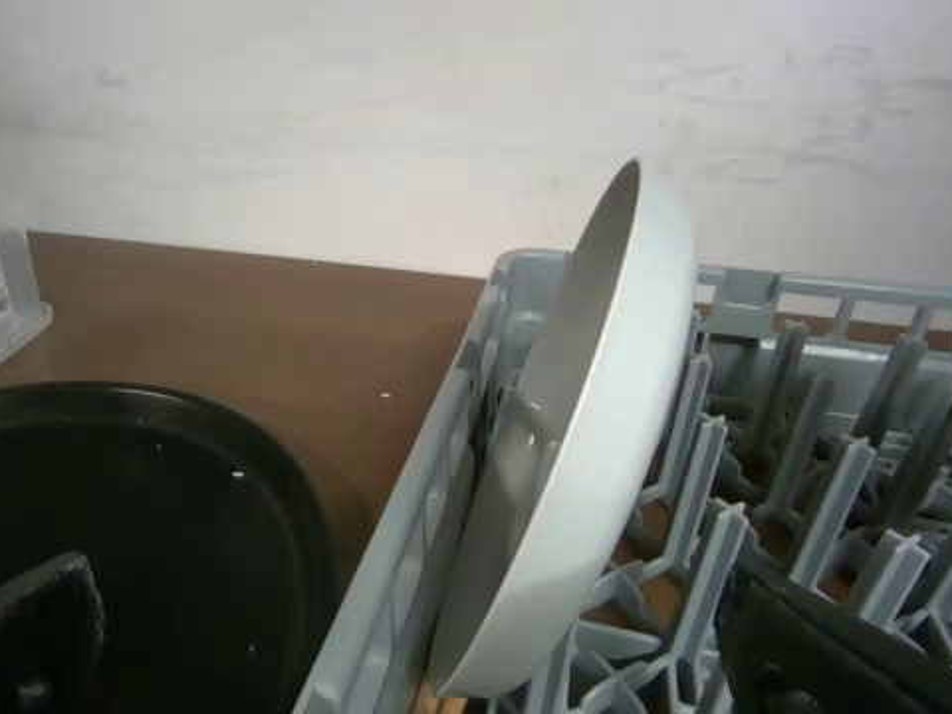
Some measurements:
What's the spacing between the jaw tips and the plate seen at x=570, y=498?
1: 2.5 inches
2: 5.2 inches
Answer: 1
